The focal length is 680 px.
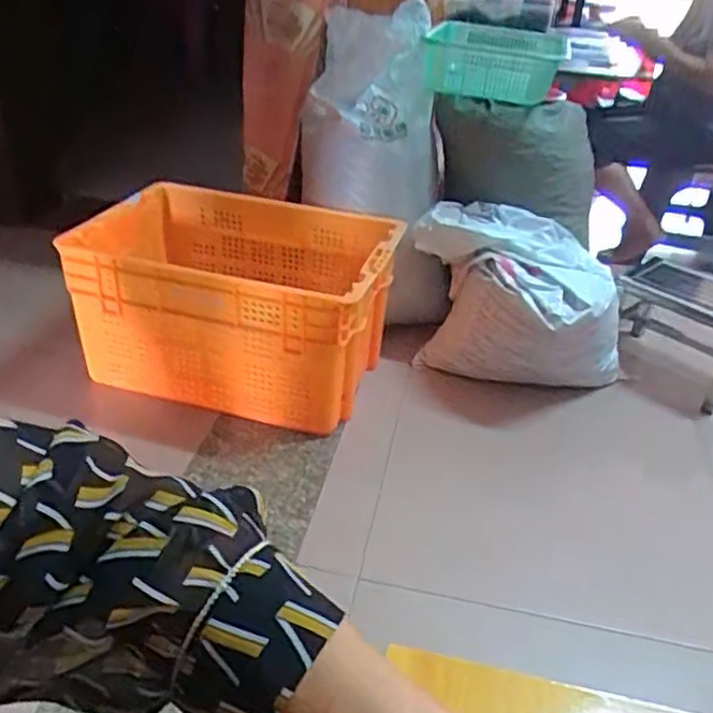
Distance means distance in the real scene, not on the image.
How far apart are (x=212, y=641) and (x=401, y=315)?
138.1cm

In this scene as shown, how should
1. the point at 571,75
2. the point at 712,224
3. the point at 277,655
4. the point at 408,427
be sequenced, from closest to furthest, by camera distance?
the point at 277,655
the point at 408,427
the point at 571,75
the point at 712,224

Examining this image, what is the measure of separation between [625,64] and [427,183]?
1.036 metres

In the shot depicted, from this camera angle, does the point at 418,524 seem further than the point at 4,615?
Yes

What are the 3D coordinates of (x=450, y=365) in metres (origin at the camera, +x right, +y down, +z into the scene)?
(0.211, 0.020, 1.538)

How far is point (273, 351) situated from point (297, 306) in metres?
0.118

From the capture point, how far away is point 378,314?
142.5cm

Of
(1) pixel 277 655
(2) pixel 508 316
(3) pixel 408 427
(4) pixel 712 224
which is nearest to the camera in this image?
(1) pixel 277 655

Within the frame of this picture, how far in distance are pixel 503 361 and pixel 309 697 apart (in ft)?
4.117

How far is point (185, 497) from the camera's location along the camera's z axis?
1.003 feet

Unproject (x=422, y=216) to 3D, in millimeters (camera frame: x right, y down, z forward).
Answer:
(141, -299, 1462)

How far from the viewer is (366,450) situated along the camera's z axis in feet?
5.621

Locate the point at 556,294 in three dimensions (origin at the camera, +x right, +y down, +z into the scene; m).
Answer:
(0.391, -0.121, 1.339)

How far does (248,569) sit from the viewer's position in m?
0.290

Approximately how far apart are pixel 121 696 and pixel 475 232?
1.266 meters

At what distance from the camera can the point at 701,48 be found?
2001mm

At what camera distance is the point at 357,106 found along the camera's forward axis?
4.431 ft

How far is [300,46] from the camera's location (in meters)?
1.363

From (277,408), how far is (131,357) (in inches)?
12.14

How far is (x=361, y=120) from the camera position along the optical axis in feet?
4.462

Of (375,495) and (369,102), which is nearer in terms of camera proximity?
(369,102)

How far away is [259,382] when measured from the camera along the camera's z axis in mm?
1290

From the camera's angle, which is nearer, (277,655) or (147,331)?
(277,655)
